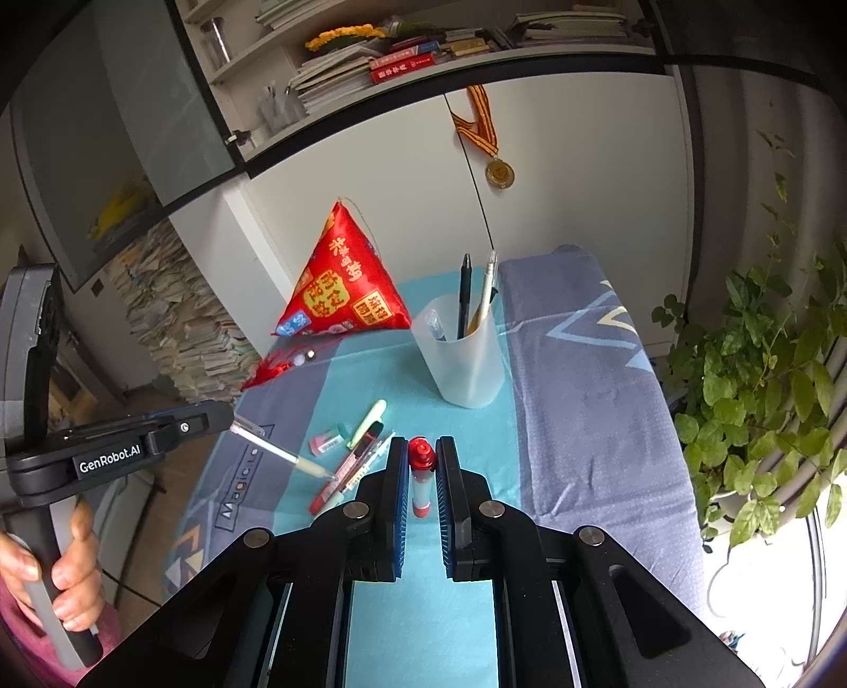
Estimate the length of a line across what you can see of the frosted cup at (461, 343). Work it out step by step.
Actual size ≈ 11.7 cm
Edges: (440, 296), (489, 403)
Size in the image = √((489 − 440)² + (403 − 296)²) = 118 px
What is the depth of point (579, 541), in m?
0.063
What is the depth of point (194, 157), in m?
0.491
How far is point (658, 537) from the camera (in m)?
0.169
